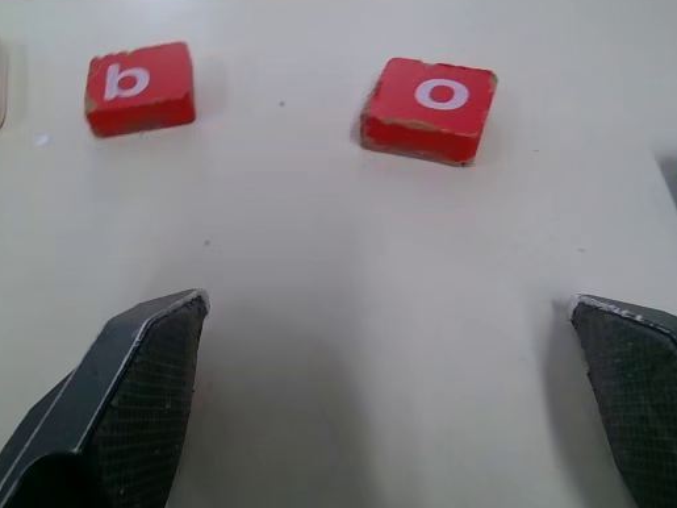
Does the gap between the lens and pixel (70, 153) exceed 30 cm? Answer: no
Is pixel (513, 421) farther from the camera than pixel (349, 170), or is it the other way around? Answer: pixel (349, 170)
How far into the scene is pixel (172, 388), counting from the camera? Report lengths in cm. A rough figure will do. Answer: approximately 8 cm
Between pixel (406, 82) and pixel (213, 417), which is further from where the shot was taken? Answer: pixel (406, 82)
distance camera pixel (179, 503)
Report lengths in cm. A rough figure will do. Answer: approximately 9 cm
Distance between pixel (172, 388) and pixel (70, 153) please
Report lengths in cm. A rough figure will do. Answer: approximately 9 cm
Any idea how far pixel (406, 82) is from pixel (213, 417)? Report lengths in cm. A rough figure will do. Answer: approximately 9 cm
